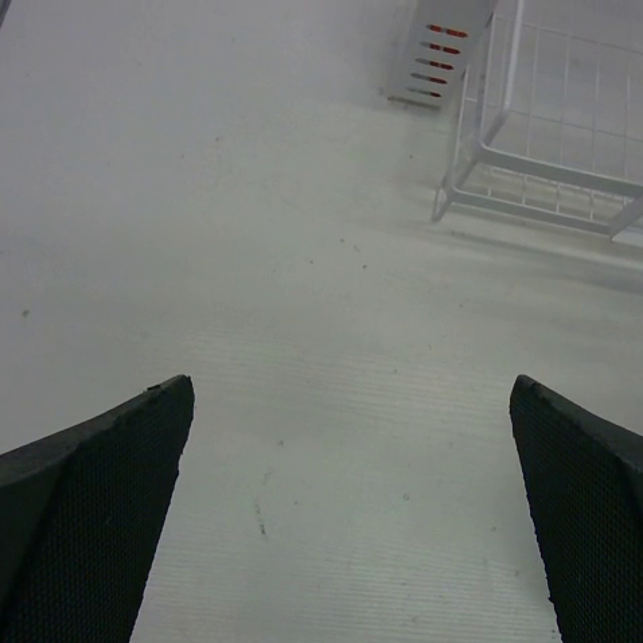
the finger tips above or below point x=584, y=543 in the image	above
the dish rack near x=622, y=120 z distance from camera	45.4 centimeters
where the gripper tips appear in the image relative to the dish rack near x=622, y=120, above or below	below
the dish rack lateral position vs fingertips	right: 22.7 centimeters
